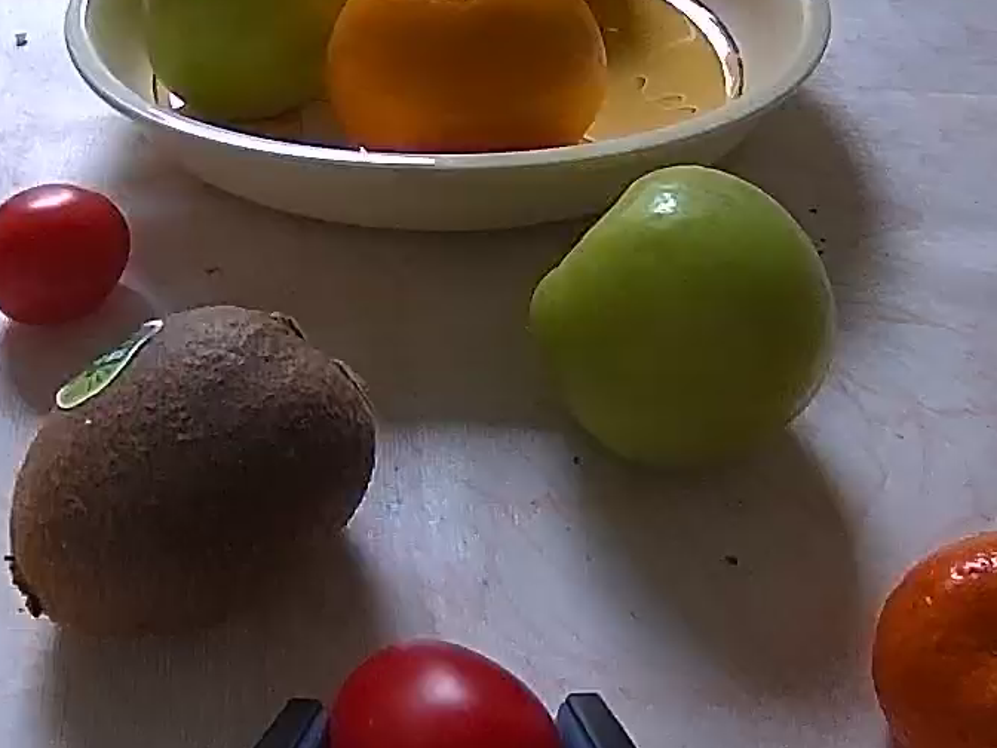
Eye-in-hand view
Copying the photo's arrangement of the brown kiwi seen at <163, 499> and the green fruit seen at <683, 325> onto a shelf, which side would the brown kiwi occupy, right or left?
left
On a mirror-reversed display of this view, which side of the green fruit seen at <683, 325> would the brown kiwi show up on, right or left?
right
